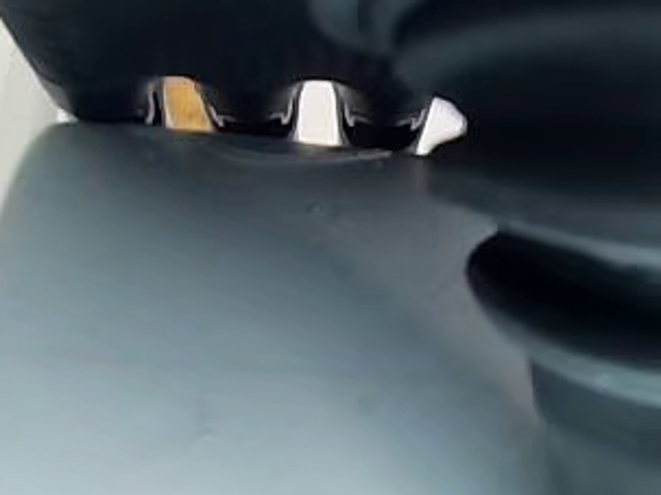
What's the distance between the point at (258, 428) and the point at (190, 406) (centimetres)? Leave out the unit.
0.9
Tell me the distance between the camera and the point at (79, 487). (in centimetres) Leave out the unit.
7.8
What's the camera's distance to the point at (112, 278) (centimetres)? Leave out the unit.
8.7
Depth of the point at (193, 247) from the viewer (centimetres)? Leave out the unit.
8.9
